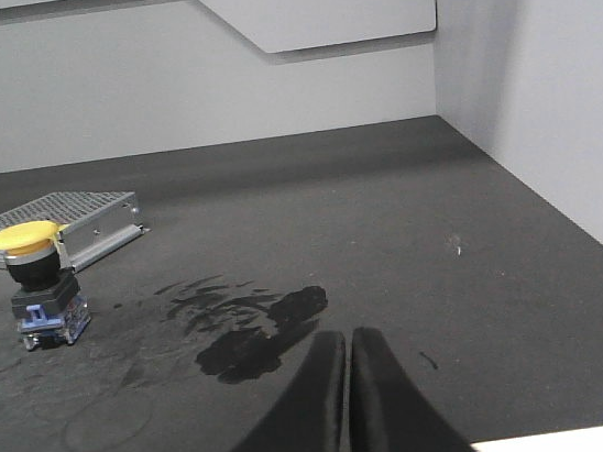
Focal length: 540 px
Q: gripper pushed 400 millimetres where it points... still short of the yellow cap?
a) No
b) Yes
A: a
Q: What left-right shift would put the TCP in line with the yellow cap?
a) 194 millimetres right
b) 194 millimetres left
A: b
